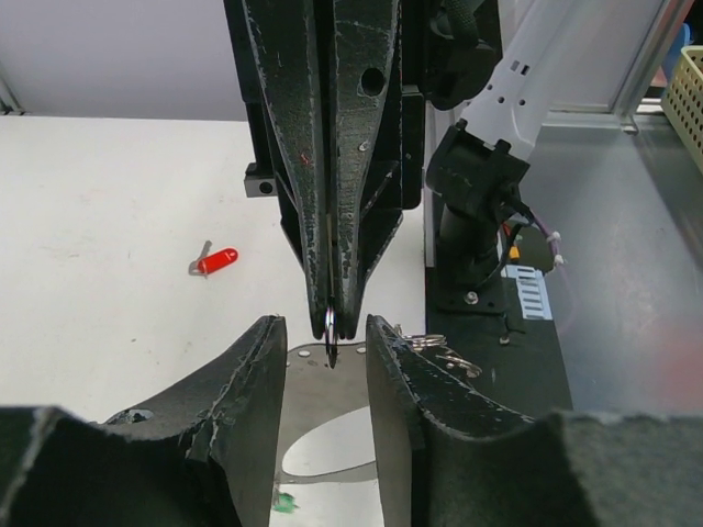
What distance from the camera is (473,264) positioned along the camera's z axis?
0.527 meters

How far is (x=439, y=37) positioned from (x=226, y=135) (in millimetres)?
506

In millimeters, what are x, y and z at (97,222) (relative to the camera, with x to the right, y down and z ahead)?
(-320, -52, 583)

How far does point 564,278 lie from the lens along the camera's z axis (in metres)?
0.532

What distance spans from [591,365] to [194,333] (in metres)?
0.390

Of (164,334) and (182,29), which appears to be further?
(182,29)

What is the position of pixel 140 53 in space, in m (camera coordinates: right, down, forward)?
(-0.329, -0.327, 0.724)

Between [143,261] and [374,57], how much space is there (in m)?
0.463

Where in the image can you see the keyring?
(331,329)

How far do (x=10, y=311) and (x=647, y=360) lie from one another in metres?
0.655

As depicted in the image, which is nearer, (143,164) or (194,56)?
(143,164)

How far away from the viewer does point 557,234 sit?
22.10 inches

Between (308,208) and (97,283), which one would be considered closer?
(308,208)

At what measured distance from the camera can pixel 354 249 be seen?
0.486 ft

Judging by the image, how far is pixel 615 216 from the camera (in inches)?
23.41

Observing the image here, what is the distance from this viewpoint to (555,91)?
0.424 meters

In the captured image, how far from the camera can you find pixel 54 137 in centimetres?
70.1

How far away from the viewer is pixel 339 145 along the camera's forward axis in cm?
15.3
